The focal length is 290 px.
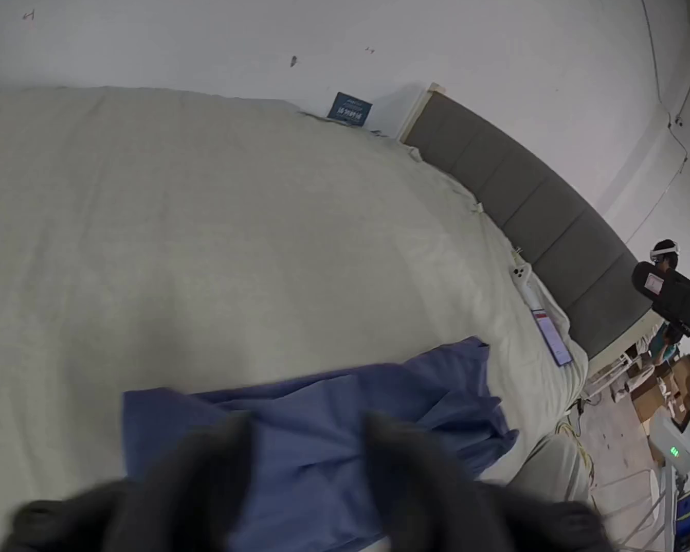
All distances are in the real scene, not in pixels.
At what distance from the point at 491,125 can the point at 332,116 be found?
63.0cm

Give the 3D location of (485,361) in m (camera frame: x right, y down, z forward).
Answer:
(0.204, 0.119, 0.378)

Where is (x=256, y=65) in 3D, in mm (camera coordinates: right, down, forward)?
(-284, -747, 820)

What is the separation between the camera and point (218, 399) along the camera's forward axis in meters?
0.216

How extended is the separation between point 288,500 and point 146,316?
0.210 metres

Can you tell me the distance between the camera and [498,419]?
0.935ft

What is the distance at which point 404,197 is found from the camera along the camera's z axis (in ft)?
2.344

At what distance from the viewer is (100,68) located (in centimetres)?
54.6

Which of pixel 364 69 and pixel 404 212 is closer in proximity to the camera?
pixel 404 212

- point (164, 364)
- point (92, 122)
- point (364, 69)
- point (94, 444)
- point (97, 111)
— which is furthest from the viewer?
point (364, 69)

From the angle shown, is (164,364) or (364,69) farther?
(364,69)

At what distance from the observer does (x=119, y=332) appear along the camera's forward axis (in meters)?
0.207

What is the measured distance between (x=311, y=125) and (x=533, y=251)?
0.790m

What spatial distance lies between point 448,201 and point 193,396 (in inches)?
33.10

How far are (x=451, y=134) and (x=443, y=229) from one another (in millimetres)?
572

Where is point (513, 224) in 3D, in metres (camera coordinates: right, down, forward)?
(0.539, -0.165, 0.828)

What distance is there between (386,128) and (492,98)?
0.709 meters

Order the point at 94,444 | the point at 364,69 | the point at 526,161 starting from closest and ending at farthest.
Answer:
the point at 94,444
the point at 526,161
the point at 364,69

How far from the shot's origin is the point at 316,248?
42.1 centimetres

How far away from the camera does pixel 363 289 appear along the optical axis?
409mm

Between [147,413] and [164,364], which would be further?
[164,364]

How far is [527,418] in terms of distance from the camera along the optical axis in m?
0.405

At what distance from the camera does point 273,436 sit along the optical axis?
216mm
